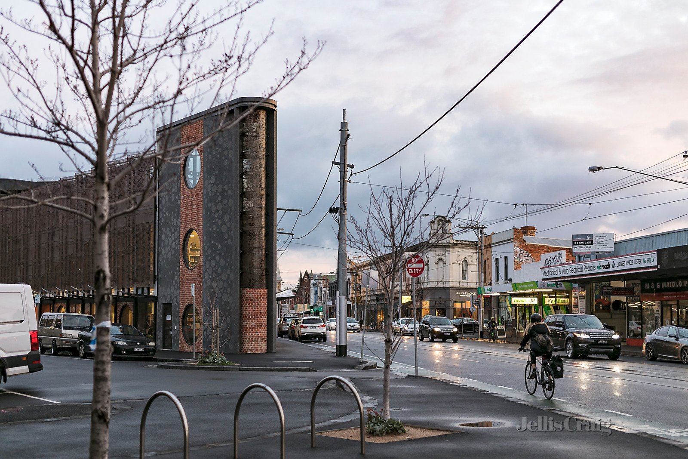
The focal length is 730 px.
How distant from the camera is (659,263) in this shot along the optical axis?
3434cm

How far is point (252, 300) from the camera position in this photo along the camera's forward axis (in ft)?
99.3

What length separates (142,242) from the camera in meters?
38.6

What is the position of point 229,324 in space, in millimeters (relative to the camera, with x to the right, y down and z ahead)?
(-4712, 3907, 29969)

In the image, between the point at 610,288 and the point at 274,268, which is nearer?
the point at 274,268

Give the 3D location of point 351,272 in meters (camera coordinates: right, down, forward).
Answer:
(0.31, 1.79, 30.36)

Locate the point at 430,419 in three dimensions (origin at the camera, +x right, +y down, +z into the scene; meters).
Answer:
(1.32, 2.88, 11.09)

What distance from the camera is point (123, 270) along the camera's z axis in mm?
40312

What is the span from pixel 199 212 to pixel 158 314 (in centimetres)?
610

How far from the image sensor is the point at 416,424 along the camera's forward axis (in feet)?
33.9

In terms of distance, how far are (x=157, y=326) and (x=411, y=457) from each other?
28.5 m

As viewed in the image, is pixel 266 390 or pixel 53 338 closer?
pixel 266 390

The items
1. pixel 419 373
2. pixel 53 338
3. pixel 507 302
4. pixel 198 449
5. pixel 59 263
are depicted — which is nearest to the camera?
pixel 198 449

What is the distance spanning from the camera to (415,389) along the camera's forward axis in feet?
52.4

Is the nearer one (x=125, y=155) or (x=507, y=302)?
(x=125, y=155)

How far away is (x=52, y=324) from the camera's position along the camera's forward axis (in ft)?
102

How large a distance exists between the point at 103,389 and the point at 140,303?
113ft

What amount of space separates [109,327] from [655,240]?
39.4 m

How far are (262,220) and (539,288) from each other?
27008mm

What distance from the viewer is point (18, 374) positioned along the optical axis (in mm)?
15688

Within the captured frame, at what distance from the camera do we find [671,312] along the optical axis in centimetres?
3759

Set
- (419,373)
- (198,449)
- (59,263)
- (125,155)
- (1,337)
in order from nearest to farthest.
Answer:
1. (125,155)
2. (198,449)
3. (1,337)
4. (419,373)
5. (59,263)

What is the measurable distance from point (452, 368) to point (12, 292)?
12.8 m
